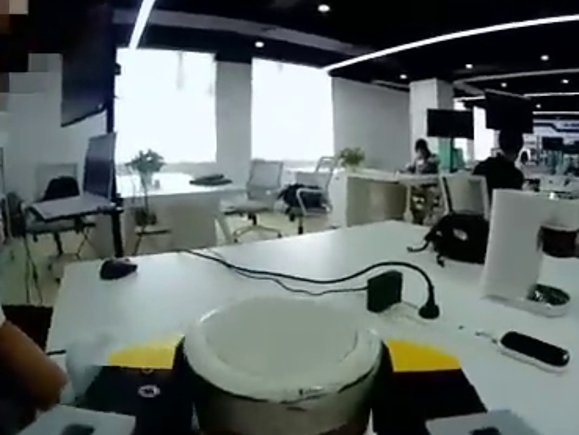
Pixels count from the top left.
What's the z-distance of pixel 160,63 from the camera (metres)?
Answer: Approx. 4.319 m.
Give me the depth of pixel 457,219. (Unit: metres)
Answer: Approx. 0.839 m.
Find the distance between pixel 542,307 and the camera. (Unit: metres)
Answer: Approx. 0.476 m.
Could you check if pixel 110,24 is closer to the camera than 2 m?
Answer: Yes.
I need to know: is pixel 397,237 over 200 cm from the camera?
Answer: No.
